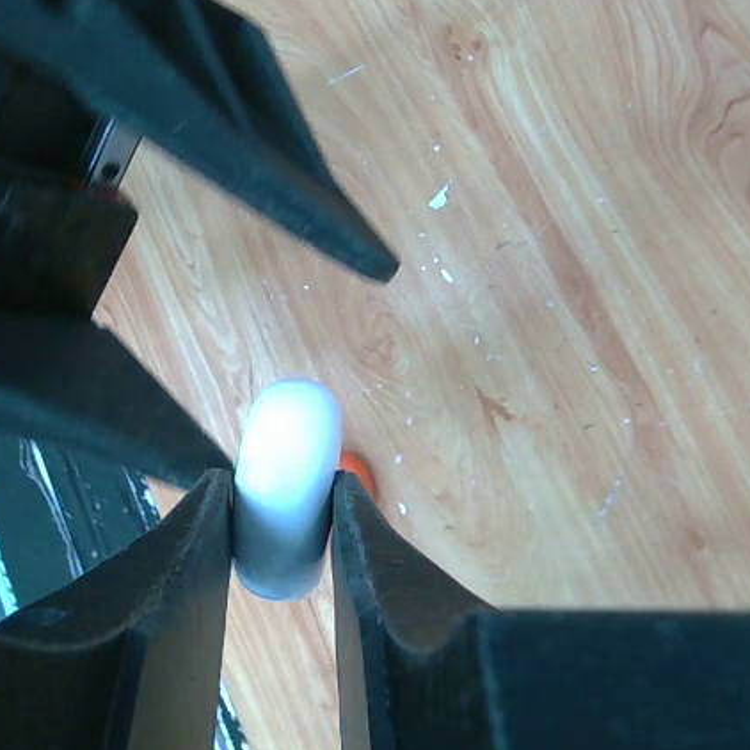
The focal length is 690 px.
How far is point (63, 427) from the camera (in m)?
0.164
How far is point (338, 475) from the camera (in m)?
0.141
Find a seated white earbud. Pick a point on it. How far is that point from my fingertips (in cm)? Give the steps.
Where the fingertips would meet: pixel (282, 490), depth: about 14.9 cm
Seated white earbud: pixel (292, 430), depth: about 13.7 cm
Forward = object depth - fingertip depth = 13.7 - 14.9 = -1.2 cm
Right of the fingertips: about 0.2 cm
Down from the fingertips: about -1.3 cm
Distance = sqrt(forward^2 + right^2 + down^2) = sqrt((-1.2)^2 + 0.2^2 + (-1.3)^2) = 1.8 cm
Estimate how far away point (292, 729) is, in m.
0.380
